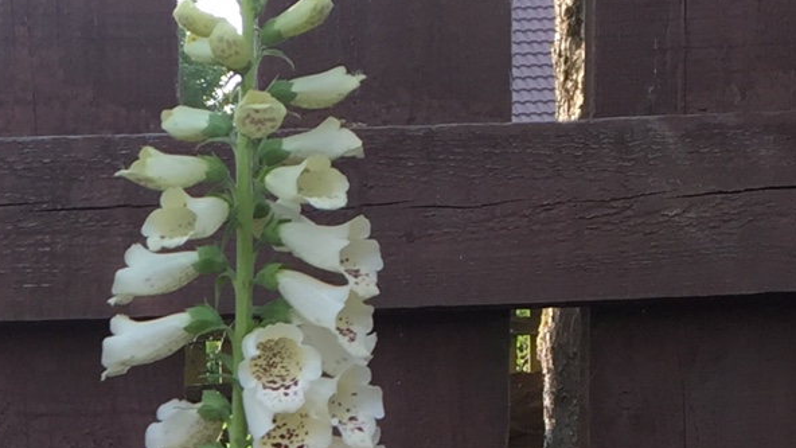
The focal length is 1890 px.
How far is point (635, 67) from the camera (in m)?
1.25
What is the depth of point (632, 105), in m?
1.25
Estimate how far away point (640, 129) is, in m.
1.21
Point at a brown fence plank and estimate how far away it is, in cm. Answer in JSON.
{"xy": [47, 47], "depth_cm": 121.9}
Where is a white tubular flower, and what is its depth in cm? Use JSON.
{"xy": [148, 339], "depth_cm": 86.1}
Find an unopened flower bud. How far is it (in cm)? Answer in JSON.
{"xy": [299, 16], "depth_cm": 85.3}
